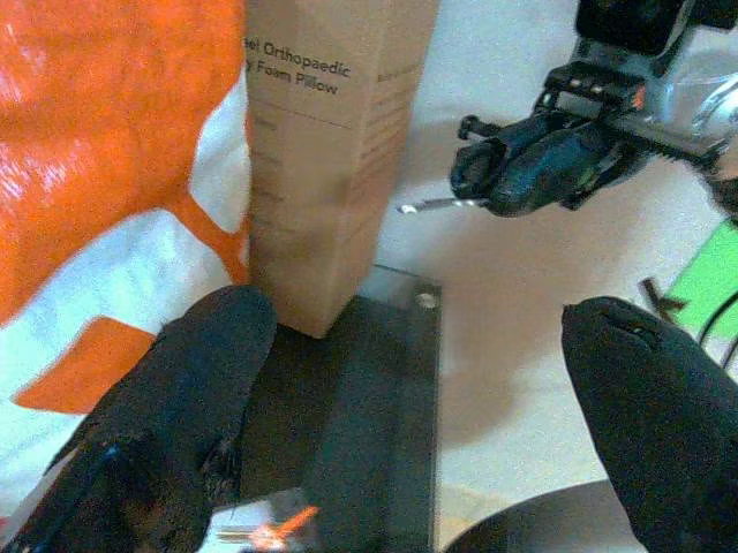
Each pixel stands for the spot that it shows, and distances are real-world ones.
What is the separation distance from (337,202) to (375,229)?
0.158 meters

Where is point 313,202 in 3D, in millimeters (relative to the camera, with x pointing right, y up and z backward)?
(-55, 70, -438)

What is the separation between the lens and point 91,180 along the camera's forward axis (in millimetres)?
194

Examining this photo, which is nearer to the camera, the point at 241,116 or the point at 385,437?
the point at 241,116

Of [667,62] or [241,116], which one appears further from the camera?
[241,116]

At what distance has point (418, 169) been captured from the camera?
2.022ft

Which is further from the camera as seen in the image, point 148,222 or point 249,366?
point 148,222

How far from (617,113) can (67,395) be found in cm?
28.3

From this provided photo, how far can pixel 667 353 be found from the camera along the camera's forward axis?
0.074 m

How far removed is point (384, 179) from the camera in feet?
1.719

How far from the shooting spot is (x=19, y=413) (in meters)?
0.205

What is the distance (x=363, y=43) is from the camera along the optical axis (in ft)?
1.150

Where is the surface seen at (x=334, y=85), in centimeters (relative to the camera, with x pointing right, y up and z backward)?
(-3.0, 15.3, -37.3)

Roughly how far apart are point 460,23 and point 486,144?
1.310 feet

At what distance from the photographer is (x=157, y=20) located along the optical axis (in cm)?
20.5

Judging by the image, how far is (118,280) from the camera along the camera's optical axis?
0.228 meters

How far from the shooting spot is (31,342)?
19.6 centimetres

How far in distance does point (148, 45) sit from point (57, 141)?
6.0 cm

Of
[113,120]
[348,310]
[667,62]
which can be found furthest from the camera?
[348,310]

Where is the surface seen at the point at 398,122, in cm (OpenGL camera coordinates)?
(2.7, 16.1, -48.9)

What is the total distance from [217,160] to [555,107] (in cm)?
19.7

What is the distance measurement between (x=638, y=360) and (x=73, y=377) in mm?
235

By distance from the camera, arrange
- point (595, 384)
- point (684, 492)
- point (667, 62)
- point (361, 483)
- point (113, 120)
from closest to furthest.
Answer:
point (684, 492), point (595, 384), point (113, 120), point (667, 62), point (361, 483)
